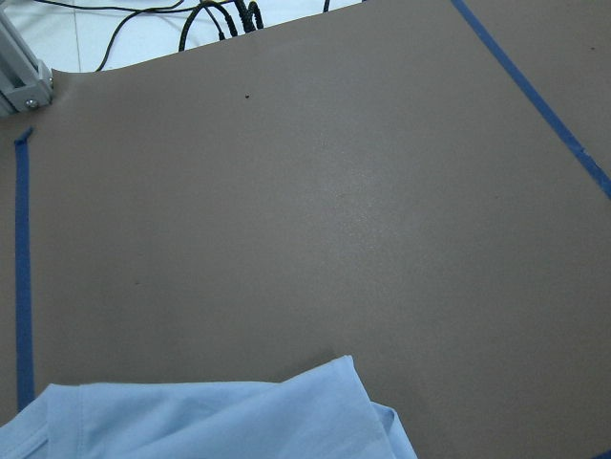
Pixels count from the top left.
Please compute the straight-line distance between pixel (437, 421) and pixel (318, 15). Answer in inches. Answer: Estimated: 14.1 in.
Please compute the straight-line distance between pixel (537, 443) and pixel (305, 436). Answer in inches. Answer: Estimated: 4.8 in.
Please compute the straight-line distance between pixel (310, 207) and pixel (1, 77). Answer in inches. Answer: Estimated: 10.3 in.
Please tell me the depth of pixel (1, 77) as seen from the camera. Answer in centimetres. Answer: Maybe 34.0 cm.
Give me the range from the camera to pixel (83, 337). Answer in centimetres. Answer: Pixel (83, 337) sits about 27.5 cm away.
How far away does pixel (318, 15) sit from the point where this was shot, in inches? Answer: Its depth is about 16.4 in.
